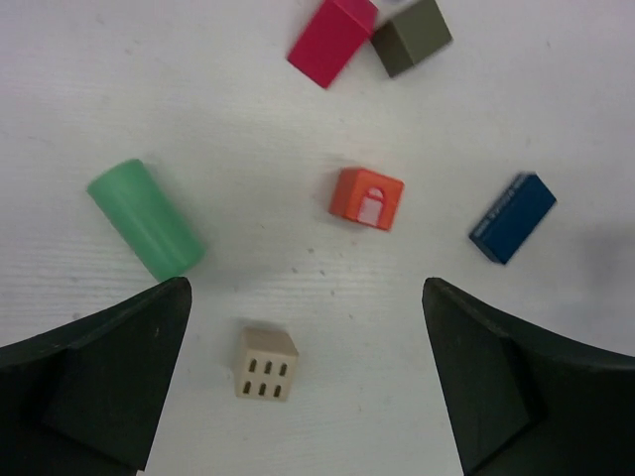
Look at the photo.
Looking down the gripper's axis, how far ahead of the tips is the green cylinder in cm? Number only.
5.0

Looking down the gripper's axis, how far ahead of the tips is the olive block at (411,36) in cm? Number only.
13.8

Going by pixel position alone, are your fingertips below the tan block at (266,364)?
no

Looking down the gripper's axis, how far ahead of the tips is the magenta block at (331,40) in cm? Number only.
13.5

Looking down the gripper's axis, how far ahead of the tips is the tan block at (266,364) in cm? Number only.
0.9

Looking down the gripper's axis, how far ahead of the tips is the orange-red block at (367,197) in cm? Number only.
7.8

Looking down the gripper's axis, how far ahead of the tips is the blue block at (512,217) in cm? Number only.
10.2

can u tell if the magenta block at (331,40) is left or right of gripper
right

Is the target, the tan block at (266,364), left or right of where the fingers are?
left

